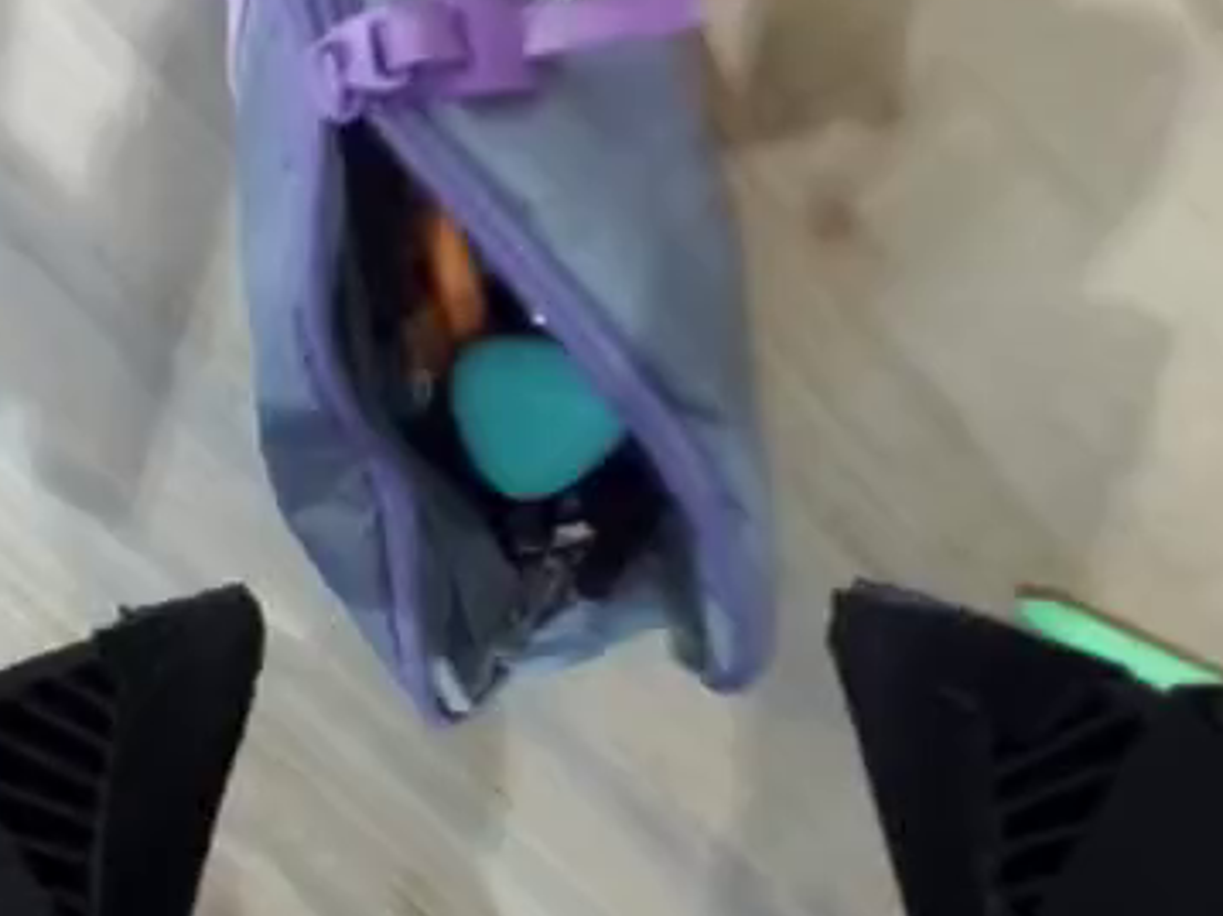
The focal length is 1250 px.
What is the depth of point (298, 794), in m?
0.413
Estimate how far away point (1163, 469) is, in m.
0.314
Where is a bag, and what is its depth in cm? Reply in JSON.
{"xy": [473, 138], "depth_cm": 20.5}
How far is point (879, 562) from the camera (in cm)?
33.9
